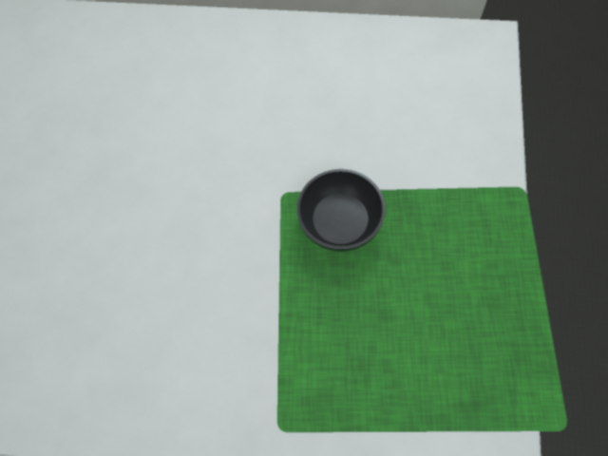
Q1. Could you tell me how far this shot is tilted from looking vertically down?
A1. approximately 23°

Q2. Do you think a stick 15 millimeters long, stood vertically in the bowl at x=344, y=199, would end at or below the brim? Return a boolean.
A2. true

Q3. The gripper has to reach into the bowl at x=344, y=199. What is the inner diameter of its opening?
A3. approximately 86 millimeters

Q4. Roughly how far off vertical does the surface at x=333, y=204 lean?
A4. approximately 90°

